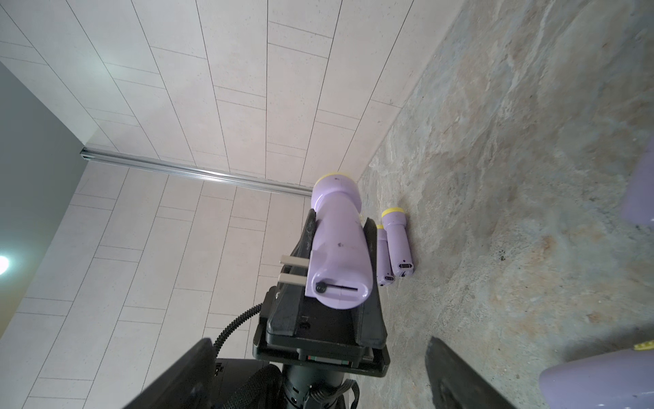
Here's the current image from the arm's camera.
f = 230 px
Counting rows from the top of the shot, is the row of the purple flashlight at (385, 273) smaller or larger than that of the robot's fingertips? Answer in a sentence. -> The row number is smaller for the purple flashlight at (385, 273).
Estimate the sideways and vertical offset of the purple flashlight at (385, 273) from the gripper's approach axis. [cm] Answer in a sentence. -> Move 14.1 centimetres to the right and 22.8 centimetres down.
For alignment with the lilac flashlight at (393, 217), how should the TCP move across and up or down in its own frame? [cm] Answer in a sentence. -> To line the gripper up with the lilac flashlight at (393, 217) in its own frame, it should move 15.0 centimetres to the right and 11.8 centimetres down.
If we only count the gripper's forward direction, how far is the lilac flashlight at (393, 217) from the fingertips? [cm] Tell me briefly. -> Approximately 34.6 centimetres.
